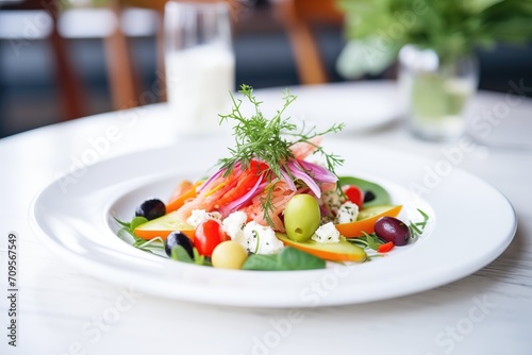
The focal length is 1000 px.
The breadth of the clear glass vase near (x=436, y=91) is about 82 mm.
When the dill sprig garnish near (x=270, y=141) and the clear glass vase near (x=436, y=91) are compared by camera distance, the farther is the clear glass vase.
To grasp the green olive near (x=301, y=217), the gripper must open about 21 mm.
